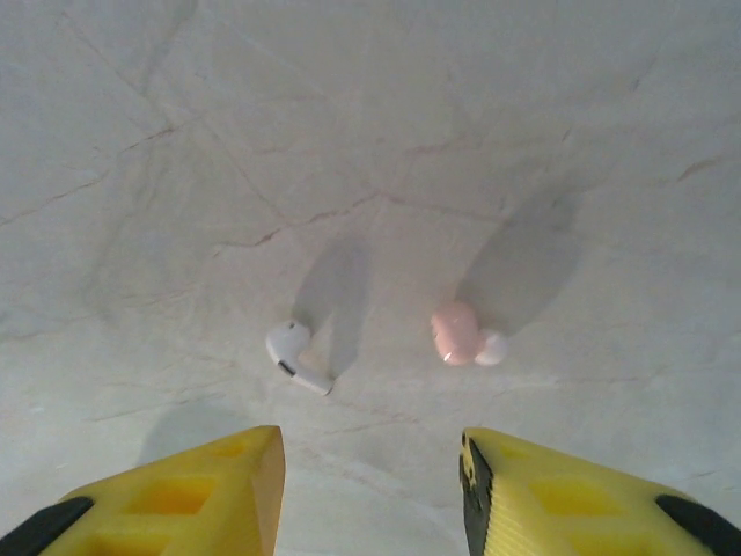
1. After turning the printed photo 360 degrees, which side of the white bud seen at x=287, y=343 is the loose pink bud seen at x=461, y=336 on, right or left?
right
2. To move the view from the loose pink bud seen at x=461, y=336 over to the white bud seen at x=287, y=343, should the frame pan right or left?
left
